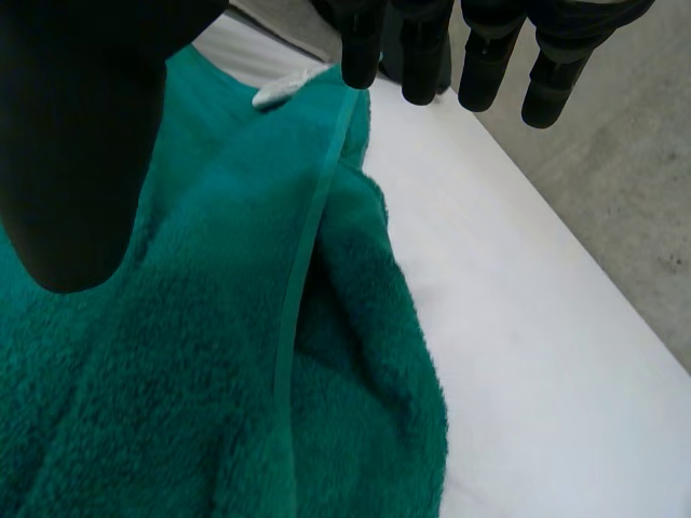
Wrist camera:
<question>is the spot at 418,272 more distant from the lens than the spot at 520,175</question>
<answer>No</answer>
<question>is the spot at 439,110 more distant from the lens than the spot at 402,164</question>
<answer>Yes</answer>
<question>is the spot at 519,69 more distant from the lens than the spot at 466,416</question>
<answer>Yes</answer>
<question>How far is the spot at 466,416 to the spot at 402,164? In inches, please. Leave out the unit.</question>
<answer>9.8</answer>
<question>Estimate how far from the lens the spot at 624,258 is. In inches, please. Leave out the unit.</question>
<answer>23.0</answer>
